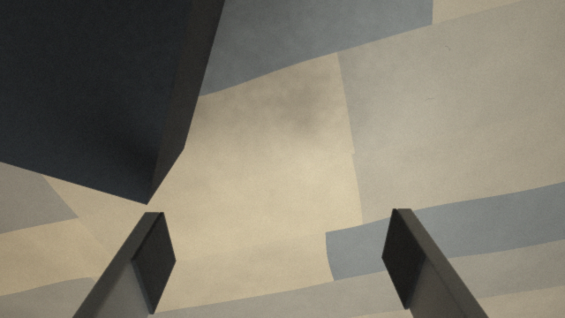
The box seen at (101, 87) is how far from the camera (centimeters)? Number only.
8.9
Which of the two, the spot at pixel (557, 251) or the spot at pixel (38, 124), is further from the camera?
spot at pixel (557, 251)
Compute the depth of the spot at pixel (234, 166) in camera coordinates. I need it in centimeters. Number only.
16.8
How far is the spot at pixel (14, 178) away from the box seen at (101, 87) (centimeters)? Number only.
14.1
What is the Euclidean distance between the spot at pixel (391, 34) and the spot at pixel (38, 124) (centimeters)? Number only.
15.2
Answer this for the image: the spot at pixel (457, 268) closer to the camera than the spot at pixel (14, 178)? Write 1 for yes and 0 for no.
0
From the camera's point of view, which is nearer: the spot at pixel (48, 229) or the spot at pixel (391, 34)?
spot at pixel (391, 34)
